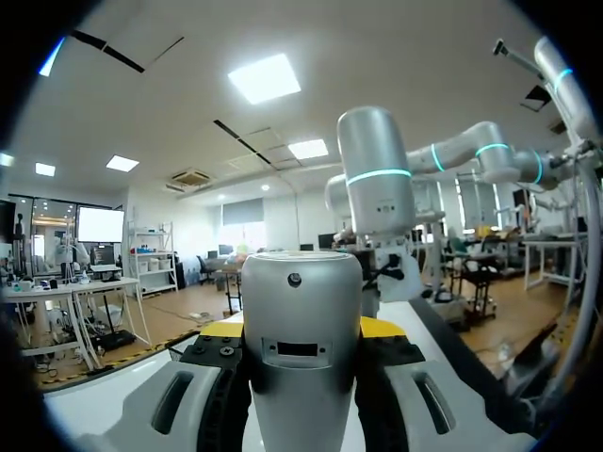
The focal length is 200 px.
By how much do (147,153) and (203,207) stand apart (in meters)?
3.114

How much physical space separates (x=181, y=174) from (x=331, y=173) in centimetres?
332.5

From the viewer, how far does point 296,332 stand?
2.63 inches

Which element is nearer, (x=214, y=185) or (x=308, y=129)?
(x=308, y=129)

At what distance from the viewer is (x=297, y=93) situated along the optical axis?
1871mm

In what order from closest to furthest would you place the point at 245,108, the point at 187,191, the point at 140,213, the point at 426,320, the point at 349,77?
1. the point at 426,320
2. the point at 349,77
3. the point at 245,108
4. the point at 140,213
5. the point at 187,191

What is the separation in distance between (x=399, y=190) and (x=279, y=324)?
0.751ft

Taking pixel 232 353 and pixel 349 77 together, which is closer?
pixel 232 353

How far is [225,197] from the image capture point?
5042mm

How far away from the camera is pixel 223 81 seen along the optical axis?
147.0 centimetres

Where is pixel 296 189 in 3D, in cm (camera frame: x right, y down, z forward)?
(-24.6, -110.6, 504.6)

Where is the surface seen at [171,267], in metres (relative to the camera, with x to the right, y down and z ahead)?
(-3.365, 0.878, 4.108)

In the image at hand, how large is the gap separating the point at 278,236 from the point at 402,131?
376.5 centimetres

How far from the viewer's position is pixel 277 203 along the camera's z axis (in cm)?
515.6

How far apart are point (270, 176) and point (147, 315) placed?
368.1 centimetres

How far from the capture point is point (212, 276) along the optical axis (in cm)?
452.7

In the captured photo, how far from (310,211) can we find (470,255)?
388.4cm

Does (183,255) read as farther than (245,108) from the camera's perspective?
Yes

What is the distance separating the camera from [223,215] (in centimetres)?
537.2

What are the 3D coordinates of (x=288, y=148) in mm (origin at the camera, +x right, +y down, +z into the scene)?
(-296, -1464, 3233)

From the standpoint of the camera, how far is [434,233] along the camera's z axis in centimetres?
189.7

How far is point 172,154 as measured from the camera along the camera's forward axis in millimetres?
2658

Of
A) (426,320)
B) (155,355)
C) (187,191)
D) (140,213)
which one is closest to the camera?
(155,355)
